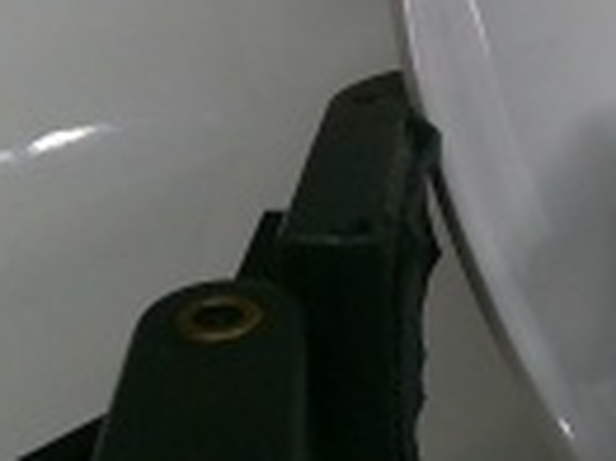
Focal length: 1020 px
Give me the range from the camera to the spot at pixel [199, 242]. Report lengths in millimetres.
177
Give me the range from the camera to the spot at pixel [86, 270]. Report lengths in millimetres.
172
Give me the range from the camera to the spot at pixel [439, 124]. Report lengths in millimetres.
95
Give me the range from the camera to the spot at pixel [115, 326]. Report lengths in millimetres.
169
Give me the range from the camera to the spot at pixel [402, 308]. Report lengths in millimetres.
79
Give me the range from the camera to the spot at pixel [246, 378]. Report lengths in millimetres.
66
